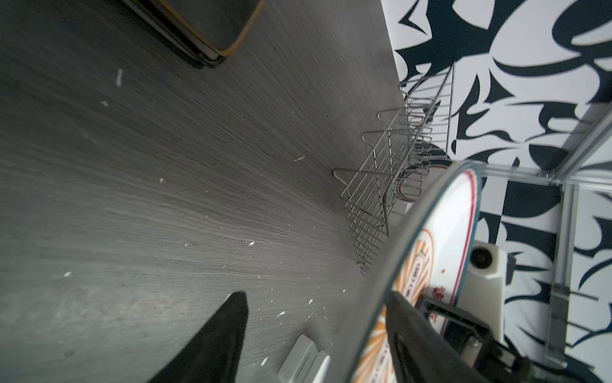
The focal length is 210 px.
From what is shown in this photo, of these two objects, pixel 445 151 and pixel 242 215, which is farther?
pixel 445 151

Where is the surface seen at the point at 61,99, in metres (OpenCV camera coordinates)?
(-0.142, -0.044, 0.120)

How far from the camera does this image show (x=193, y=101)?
17.4cm

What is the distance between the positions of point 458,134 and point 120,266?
868mm

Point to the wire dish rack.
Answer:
(381, 185)

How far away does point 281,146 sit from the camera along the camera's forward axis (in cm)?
26.0

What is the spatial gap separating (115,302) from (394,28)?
0.605 metres

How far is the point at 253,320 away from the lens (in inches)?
10.69

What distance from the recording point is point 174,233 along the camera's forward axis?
0.587ft

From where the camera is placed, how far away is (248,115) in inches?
8.49

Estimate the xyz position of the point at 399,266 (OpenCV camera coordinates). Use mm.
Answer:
(35, 32, 88)

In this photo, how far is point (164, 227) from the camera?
6.78 inches

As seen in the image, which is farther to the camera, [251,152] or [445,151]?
[445,151]

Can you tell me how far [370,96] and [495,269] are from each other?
0.334 meters

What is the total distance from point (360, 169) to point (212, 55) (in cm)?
30.5

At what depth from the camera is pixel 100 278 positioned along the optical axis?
0.146 meters

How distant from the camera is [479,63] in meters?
0.483

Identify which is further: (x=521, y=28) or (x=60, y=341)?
(x=521, y=28)
